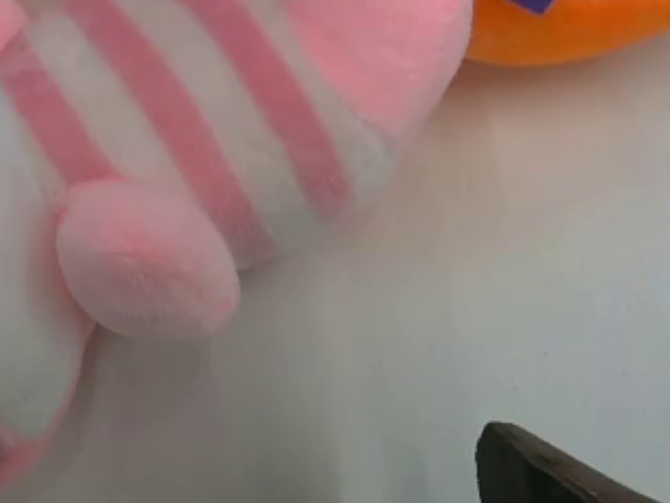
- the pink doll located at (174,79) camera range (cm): 15.9
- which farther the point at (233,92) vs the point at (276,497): point at (276,497)
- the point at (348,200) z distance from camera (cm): 16.7
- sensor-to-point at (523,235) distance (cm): 23.1
